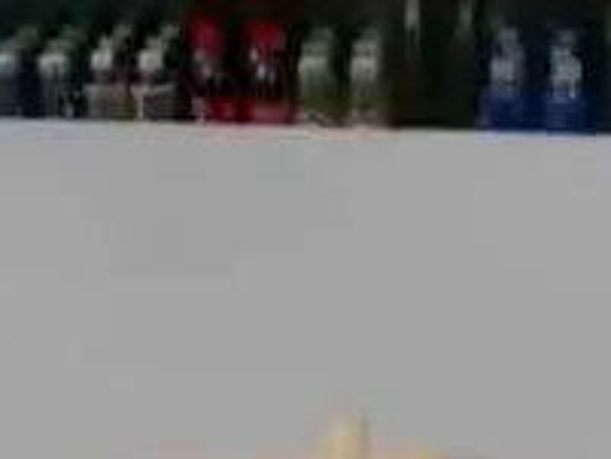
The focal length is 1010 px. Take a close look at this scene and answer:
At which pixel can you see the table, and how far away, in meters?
(247, 275), 0.452 meters

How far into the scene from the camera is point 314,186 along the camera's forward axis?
0.526 meters

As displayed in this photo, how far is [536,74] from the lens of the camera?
4.489 ft

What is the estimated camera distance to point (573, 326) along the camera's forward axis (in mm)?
407

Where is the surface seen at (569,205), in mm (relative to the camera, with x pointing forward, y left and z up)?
(502, -131, 11)

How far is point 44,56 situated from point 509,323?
45.07 inches

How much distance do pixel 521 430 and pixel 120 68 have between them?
113.8 centimetres

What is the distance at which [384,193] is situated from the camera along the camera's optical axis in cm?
52.0

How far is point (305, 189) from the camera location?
1.714 feet

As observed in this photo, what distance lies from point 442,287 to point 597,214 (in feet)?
0.349

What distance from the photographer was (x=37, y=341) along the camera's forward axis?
16.11 inches

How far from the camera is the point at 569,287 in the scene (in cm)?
43.4

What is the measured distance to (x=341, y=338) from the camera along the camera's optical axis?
1.328 feet

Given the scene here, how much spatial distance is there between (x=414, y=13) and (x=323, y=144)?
2.276ft

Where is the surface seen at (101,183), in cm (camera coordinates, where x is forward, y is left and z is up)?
(53.8, 10.7, 2.3)

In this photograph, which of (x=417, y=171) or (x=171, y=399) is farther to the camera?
(x=417, y=171)

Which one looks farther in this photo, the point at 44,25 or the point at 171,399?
the point at 44,25
